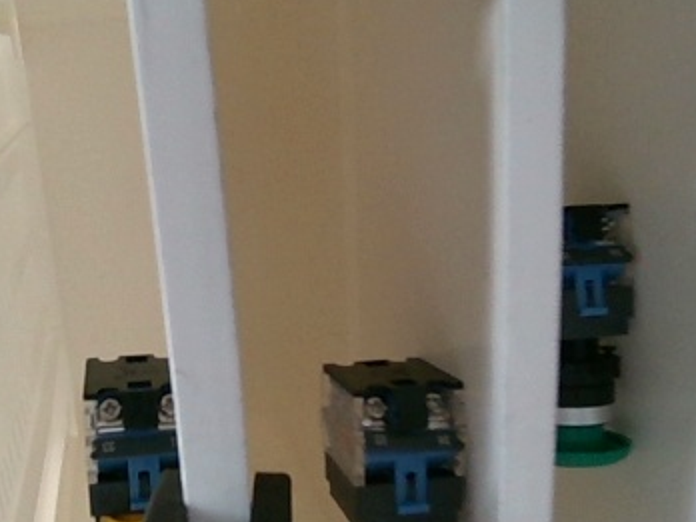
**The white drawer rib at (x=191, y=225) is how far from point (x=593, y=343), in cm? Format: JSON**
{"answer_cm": 15.8}

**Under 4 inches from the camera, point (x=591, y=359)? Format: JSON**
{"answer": false}

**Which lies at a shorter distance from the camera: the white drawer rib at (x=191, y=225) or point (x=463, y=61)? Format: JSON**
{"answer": "white drawer rib at (x=191, y=225)"}

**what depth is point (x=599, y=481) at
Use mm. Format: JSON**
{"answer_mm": 260}

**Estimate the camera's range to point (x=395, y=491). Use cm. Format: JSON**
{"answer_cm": 19.9}

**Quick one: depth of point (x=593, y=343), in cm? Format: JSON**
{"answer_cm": 24.3}

